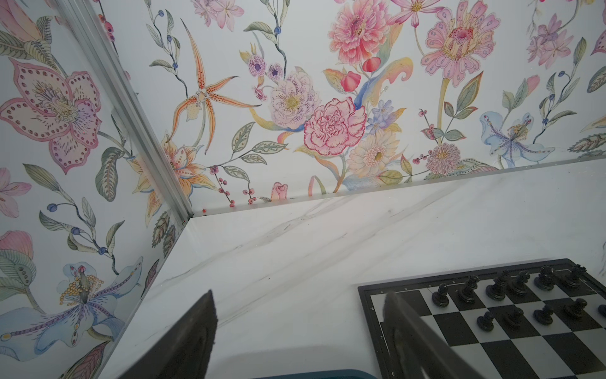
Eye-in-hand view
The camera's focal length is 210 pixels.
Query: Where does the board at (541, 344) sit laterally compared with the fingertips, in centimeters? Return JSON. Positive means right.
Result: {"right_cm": 28.0}
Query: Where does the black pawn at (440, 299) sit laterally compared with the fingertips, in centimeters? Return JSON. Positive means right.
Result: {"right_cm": 19.4}
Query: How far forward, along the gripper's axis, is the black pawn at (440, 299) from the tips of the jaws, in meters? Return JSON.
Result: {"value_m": 0.129}
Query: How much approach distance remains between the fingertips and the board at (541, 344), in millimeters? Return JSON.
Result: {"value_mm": 77}
